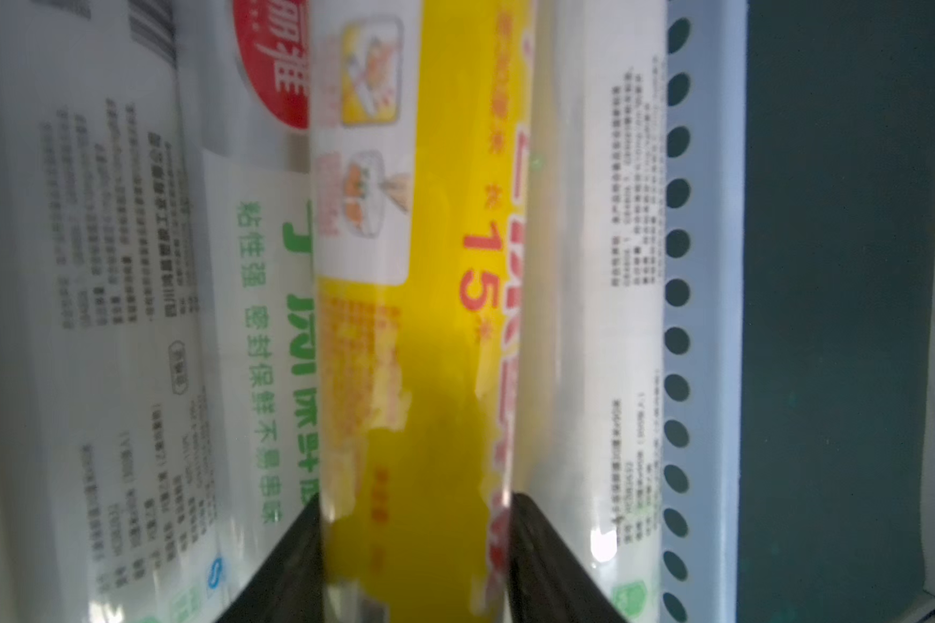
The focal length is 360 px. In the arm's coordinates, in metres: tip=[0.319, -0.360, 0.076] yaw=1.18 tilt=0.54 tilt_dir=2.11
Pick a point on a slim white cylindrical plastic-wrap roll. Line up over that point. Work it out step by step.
Slim white cylindrical plastic-wrap roll: pixel (59, 70)
Going straight down, the gripper lands at: (423, 514)
Offset right in the image ≈ -0.080 m
Offset up in the image ≈ 0.100 m
Image right, in the arm's axes = (cos(yaw), sin(yaw)) = (cos(1.18), sin(1.18)) = (0.381, 0.925)
Image up, in the arm's axes = (-sin(yaw), cos(yaw)) = (-0.925, 0.381)
Move = offset right × image right + offset up × image up = -0.080 × (0.381, 0.925) + 0.100 × (-0.925, 0.381) = (-0.123, -0.036) m
Target = tip + move = (0.319, -0.360) + (-0.123, -0.036) = (0.196, -0.396) m
Distance to move = √((-0.123)² + (-0.036)²) = 0.128 m
Already lined up (within 0.02 m)? 0.128 ≥ 0.02, so no
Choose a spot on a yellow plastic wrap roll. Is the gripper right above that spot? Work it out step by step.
Yellow plastic wrap roll: pixel (420, 70)
Going straight down, the gripper lands at: (423, 514)
Offset right in the image ≈ -0.013 m
Offset up in the image ≈ 0.087 m
Image right, in the arm's axes = (cos(yaw), sin(yaw)) = (cos(1.18), sin(1.18)) = (0.381, 0.925)
Image up, in the arm's axes = (-sin(yaw), cos(yaw)) = (-0.925, 0.381)
Move = offset right × image right + offset up × image up = -0.013 × (0.381, 0.925) + 0.087 × (-0.925, 0.381) = (-0.085, 0.021) m
Target = tip + move = (0.319, -0.360) + (-0.085, 0.021) = (0.234, -0.339) m
Distance to move = √((-0.085)² + 0.021²) = 0.088 m
Lined up (within 0.02 m)? 0.088 ≥ 0.02, so no
